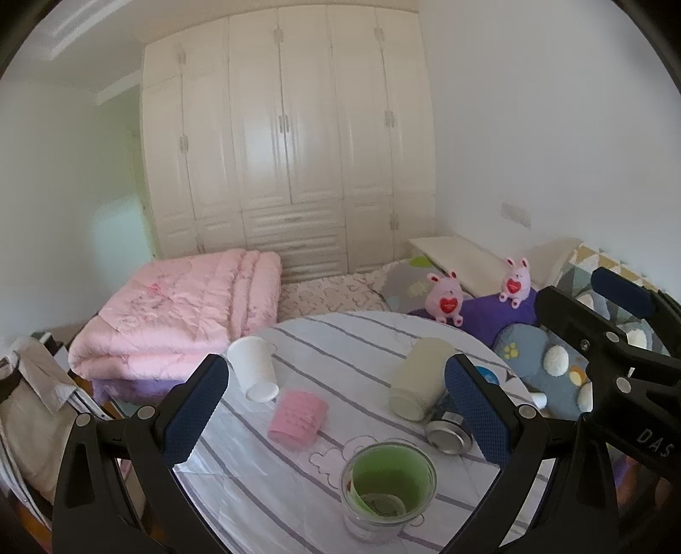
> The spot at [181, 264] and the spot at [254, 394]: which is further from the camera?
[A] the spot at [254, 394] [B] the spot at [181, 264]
B
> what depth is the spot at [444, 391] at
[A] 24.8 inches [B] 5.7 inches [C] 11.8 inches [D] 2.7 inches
C
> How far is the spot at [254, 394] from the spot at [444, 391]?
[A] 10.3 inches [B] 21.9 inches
A
